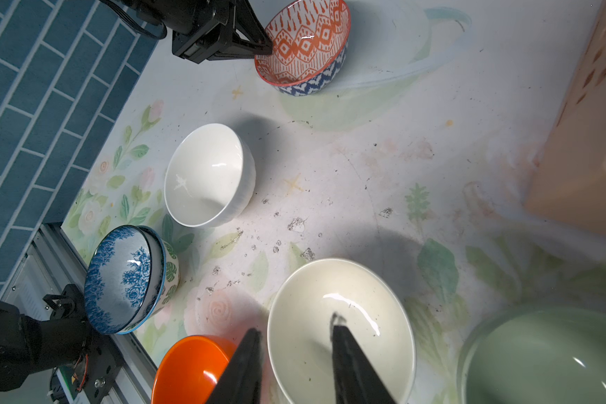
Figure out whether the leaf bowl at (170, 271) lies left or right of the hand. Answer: left
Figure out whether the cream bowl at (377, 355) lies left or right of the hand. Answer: right
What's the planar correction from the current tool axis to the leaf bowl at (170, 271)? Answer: left by 14.8 cm, down by 11.5 cm
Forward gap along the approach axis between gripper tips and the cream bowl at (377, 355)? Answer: 7.4 cm
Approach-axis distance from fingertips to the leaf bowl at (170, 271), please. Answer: 16.1 cm
